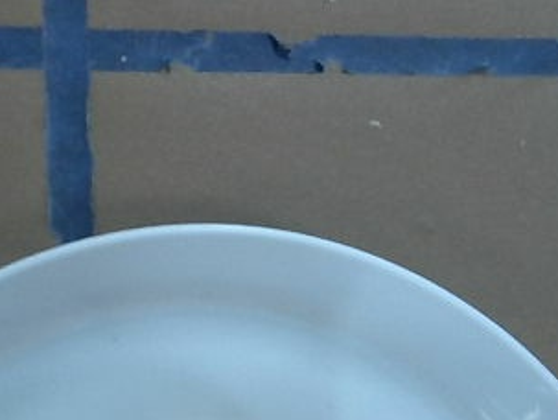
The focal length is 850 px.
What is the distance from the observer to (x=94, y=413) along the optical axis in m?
0.164

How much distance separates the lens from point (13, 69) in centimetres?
17.5

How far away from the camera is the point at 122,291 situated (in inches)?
6.40

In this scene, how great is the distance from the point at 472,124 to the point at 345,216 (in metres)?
0.040

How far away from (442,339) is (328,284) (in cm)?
2.7

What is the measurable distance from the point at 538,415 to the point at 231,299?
2.67 inches

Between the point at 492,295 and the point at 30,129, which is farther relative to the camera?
the point at 492,295

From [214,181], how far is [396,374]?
5.5 cm

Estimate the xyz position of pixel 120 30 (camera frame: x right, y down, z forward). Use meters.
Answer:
(-0.035, -0.040, 0.184)

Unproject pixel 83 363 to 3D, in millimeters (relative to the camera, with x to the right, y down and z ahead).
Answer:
(-38, 30, 162)

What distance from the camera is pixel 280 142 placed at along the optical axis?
191 mm

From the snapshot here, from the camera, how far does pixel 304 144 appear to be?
192 mm

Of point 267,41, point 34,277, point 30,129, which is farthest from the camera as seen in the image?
point 267,41

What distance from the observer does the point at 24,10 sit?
17.9cm

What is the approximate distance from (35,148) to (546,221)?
11.8 centimetres

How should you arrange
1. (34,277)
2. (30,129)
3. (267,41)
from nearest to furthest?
(34,277)
(30,129)
(267,41)

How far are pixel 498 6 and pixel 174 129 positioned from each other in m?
0.088

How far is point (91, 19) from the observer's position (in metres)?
0.183

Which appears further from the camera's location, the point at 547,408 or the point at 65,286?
the point at 547,408

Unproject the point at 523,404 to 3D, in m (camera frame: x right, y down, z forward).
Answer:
(0.050, 0.040, 0.183)

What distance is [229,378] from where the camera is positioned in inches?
6.78

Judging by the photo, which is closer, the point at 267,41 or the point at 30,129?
the point at 30,129

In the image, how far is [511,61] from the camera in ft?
0.697
